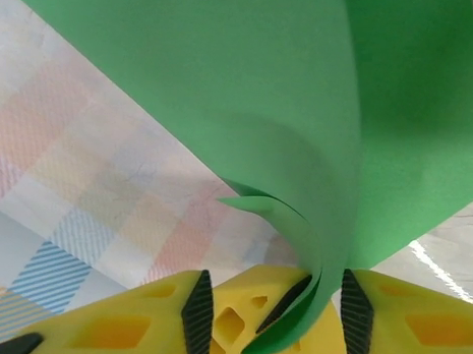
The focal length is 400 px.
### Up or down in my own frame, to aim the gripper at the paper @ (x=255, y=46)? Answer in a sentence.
It's up.

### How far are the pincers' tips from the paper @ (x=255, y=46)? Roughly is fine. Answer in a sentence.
The paper @ (x=255, y=46) is 0.06m away.

